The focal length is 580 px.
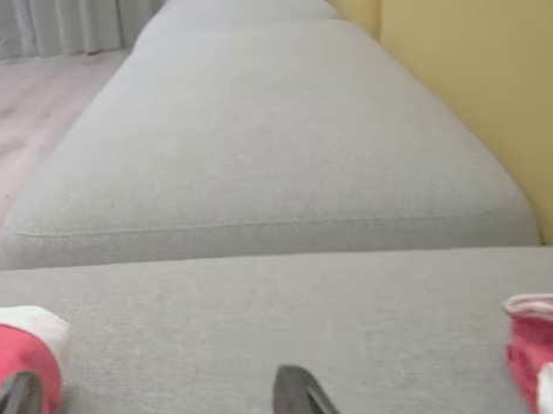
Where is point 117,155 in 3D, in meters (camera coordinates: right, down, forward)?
(-0.182, -0.061, 0.683)

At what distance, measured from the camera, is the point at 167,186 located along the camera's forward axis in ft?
2.02

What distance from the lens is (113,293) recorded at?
379mm

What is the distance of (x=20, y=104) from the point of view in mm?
2513

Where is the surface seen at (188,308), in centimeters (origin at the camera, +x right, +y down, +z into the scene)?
(-5.2, 6.1, 35.6)

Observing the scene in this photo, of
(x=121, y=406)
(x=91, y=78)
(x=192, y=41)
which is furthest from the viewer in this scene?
(x=91, y=78)

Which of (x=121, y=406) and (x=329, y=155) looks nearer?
(x=121, y=406)

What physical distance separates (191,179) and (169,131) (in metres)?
0.14

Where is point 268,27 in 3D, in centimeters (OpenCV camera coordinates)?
(-2.7, -38.2, 141.0)

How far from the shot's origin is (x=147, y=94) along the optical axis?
926 mm

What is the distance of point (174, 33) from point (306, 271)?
1194mm

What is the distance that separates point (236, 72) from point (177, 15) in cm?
96.8

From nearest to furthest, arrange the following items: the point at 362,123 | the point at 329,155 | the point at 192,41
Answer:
the point at 329,155 < the point at 362,123 < the point at 192,41

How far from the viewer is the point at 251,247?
0.57 meters

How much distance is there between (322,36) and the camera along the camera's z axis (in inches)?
49.90

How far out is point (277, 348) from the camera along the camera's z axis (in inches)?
12.35

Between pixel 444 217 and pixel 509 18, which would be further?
pixel 509 18

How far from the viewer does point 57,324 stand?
257 millimetres

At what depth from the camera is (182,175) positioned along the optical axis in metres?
0.63

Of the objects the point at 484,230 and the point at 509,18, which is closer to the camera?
the point at 484,230

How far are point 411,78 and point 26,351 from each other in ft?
2.81

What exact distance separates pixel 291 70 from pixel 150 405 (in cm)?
78.5

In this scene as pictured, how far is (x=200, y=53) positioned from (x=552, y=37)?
2.158ft
